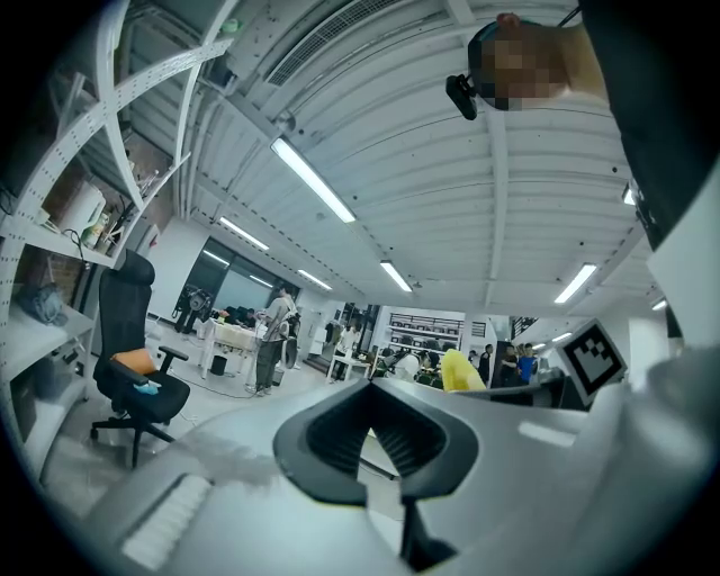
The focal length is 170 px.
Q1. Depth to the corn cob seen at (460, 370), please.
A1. about 0.164m

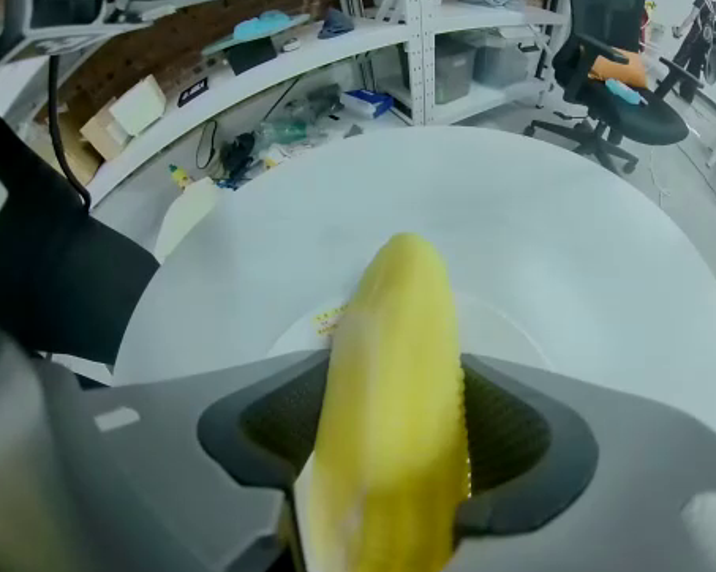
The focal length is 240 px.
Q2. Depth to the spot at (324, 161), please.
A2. about 0.174m

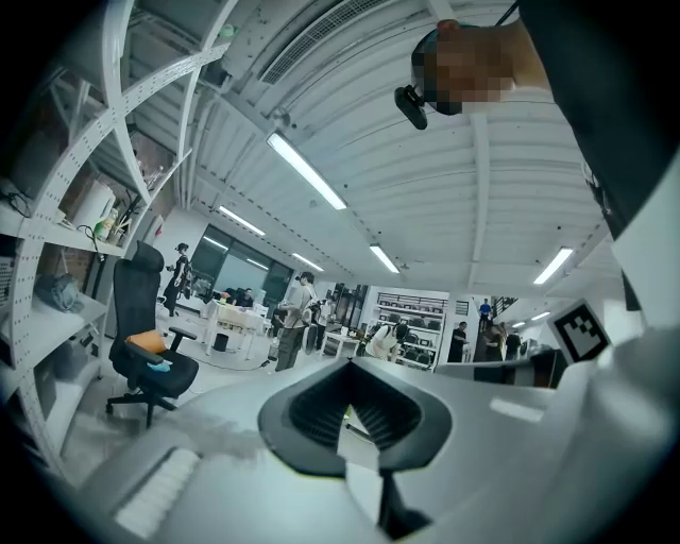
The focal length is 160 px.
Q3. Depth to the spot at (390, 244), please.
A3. about 3.106m

